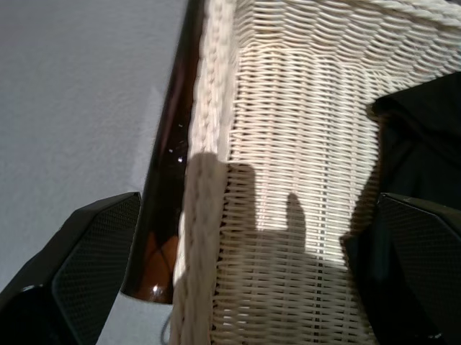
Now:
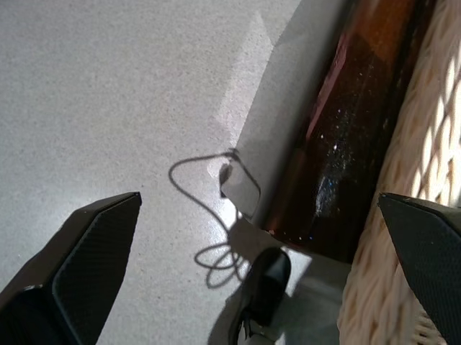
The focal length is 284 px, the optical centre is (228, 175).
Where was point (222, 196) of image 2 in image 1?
hidden
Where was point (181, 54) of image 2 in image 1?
[90, 131]
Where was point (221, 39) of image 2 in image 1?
[125, 113]
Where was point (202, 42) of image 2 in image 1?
[107, 118]
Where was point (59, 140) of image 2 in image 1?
out of view
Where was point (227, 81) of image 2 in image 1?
[135, 149]
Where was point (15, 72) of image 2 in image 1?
out of view
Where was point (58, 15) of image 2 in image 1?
out of view
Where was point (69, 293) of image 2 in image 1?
on the gripper
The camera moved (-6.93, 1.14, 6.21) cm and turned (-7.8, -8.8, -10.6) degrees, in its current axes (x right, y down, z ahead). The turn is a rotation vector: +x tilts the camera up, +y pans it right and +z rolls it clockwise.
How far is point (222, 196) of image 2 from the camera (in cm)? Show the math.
Match in image 1: hidden, so can't triangulate
Depth by eye ≈ 45.7 cm
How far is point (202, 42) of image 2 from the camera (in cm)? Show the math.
Match in image 1: (107, 118)
Lens distortion: small
Corrected for the turn = (107, 118) rotated by (7.8, 8.8, 10.6) degrees = (167, 63)
Parallax in x = 167 − 202 = -35 px
Pixels from centre = 167 − 228 = -61 px
Depth = (focal length × move right − pixels from centre × move ahead) / parallax = (284 × (-6.93) − (-61) × 6.21) / (-35) = (-1968.12 − (-378.81)) / (-35) = -1589.31 / (-35) = 45.4 cm
